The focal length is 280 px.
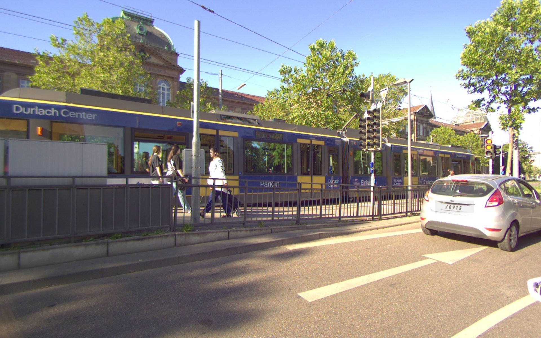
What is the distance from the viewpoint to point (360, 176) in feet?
44.3

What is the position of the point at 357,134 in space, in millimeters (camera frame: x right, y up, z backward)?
(4249, 1754, -13804)

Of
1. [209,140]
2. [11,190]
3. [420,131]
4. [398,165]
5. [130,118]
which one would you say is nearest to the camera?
[11,190]

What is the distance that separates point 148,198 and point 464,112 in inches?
931

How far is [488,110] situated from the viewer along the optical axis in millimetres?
18333

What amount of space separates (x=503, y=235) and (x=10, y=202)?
26.7ft

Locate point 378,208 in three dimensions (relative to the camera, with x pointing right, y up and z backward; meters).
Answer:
(3.85, -1.30, -10.04)

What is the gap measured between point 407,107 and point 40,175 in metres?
10.0

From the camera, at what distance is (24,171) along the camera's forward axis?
3.82 meters

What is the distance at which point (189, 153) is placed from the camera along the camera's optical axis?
5.46 metres

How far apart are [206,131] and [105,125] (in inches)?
112

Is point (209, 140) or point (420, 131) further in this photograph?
point (420, 131)

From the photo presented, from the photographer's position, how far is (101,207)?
13.9 feet

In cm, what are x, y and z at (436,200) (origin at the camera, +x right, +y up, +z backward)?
(354, -61, -597)

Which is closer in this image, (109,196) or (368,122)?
(109,196)

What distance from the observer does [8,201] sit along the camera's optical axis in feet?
11.9

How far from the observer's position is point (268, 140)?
415 inches

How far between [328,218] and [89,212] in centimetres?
528

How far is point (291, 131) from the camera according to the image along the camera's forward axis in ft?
36.6

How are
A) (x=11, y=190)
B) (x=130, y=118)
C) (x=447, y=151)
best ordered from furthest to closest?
(x=447, y=151)
(x=130, y=118)
(x=11, y=190)

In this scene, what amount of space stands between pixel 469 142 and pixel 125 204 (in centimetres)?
8254

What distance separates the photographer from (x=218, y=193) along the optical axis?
662 centimetres

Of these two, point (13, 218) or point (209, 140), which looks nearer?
point (13, 218)
